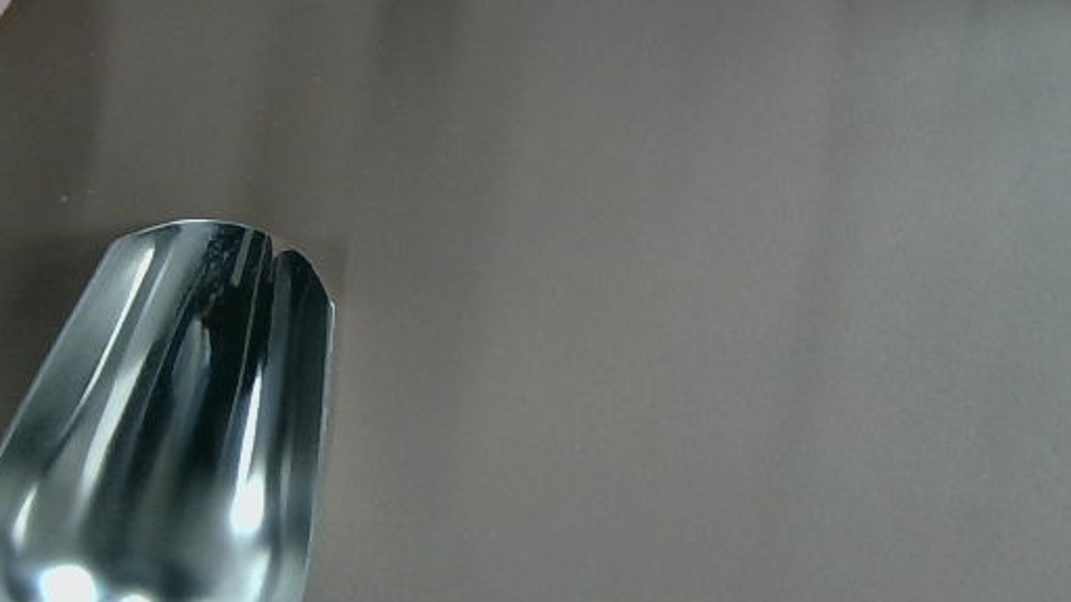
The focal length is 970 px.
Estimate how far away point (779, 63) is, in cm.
31.8
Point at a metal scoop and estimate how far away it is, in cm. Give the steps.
Pixel: (134, 557)
Endpoints: (0, 449), (317, 492)
Size in the image = √((317 − 0)² + (492 − 449)²) = 320 px
True size ≈ 9.2 cm
Distance = focal length × true size ÷ size in the image = 970 × 9.2 ÷ 320 = 27.9 cm
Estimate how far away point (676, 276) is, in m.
0.319
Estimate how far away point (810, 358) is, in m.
0.322
